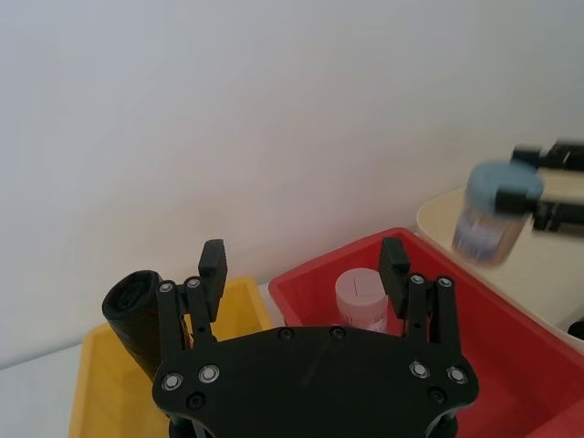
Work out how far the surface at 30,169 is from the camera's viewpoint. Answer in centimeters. Roughly 33.7 cm
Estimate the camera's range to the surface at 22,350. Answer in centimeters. Roughly 44.3 cm
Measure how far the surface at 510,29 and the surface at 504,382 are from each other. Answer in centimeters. Roughly 40.8 cm
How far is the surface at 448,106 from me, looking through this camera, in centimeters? Roughly 46.2 cm
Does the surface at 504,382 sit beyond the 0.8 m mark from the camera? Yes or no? No
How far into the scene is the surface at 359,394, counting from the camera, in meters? Roughly 0.096 m
